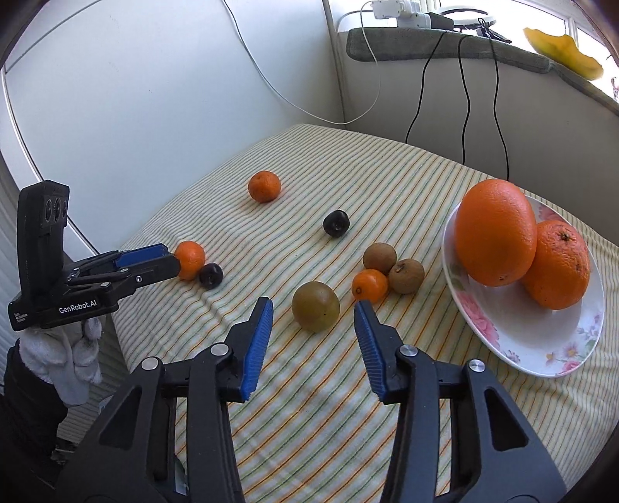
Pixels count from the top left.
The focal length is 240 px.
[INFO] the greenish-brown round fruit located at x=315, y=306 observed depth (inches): 5.8
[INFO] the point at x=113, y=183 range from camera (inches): 10.2
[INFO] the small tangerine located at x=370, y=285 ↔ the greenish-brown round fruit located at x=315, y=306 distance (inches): 1.6
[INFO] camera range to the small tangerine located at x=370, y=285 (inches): 6.2
